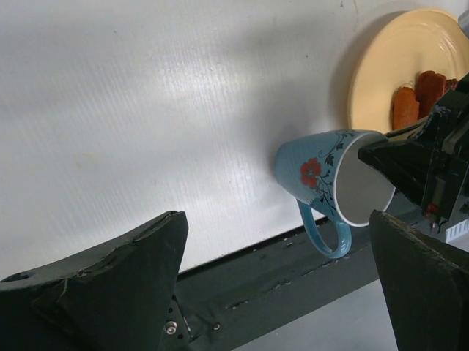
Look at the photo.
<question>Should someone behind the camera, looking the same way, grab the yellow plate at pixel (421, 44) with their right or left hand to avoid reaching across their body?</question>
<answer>right</answer>
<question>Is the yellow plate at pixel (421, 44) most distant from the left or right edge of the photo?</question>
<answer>left</answer>
